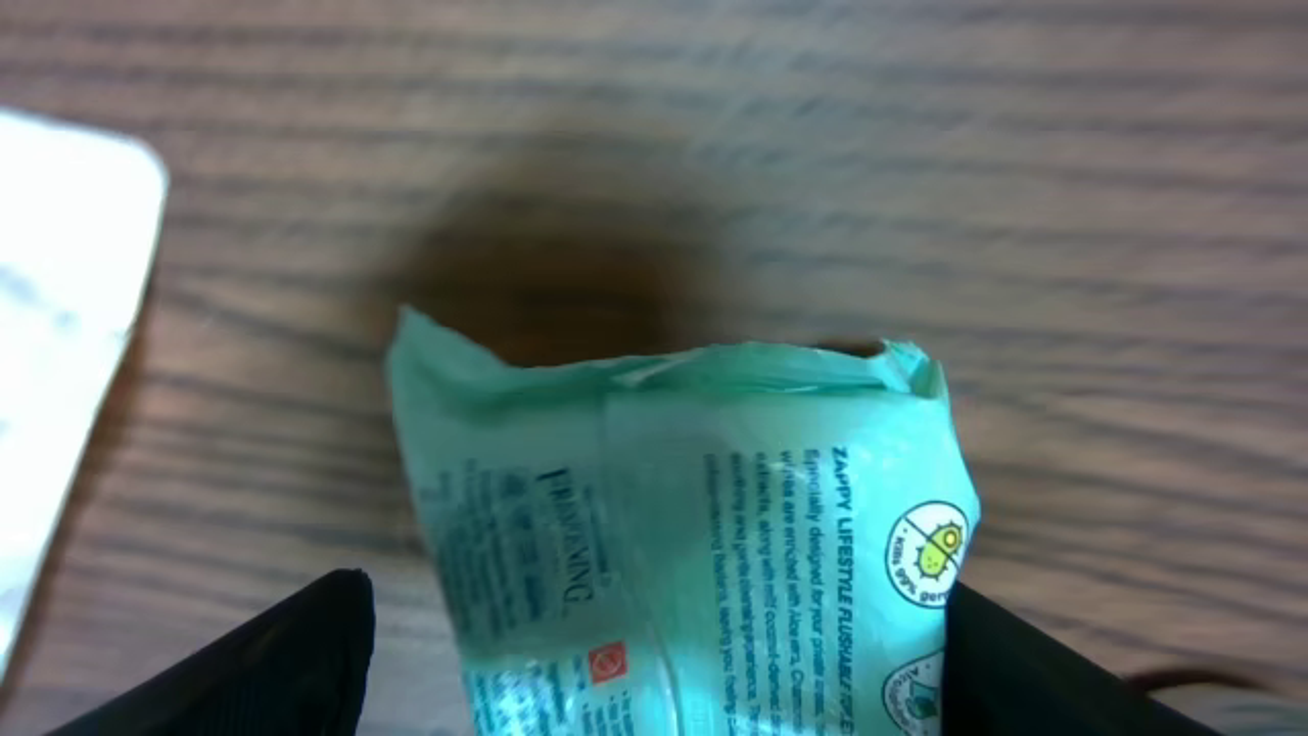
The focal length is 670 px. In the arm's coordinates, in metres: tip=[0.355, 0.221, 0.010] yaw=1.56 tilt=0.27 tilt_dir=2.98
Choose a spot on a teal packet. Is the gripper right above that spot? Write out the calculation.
Teal packet: pixel (702, 512)
Going straight down, the gripper lands at: (646, 608)
Offset right in the picture ≈ 0.006 m
Offset up in the picture ≈ 0.020 m
Picture right, in the arm's axes = (cos(yaw), sin(yaw)) = (cos(1.56), sin(1.56)) = (0.011, 1.000)
Picture up, in the arm's axes = (-sin(yaw), cos(yaw)) = (-1.000, 0.011)
Move = offset right × picture right + offset up × picture up = 0.006 × (0.011, 1.000) + 0.020 × (-1.000, 0.011) = (-0.020, 0.006) m
Target = tip + move = (0.355, 0.221) + (-0.020, 0.006) = (0.335, 0.227) m
Length of the move = √((-0.020)² + 0.006²) = 0.021 m
Lined up (within 0.02 m)? 0.021 ≥ 0.02, so no
